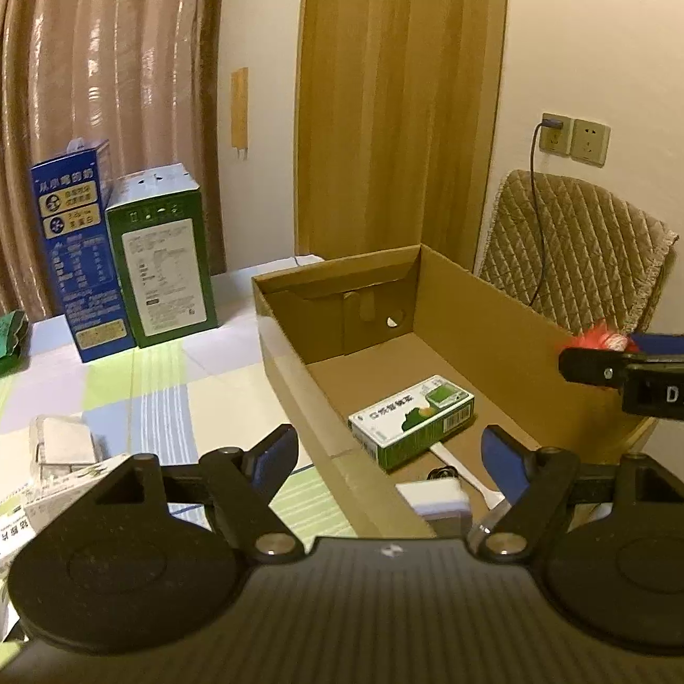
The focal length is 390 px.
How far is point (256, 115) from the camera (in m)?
0.76
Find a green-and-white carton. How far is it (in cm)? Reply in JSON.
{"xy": [401, 426], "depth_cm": 34.5}
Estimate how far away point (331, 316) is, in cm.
44.7
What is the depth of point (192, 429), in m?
0.36
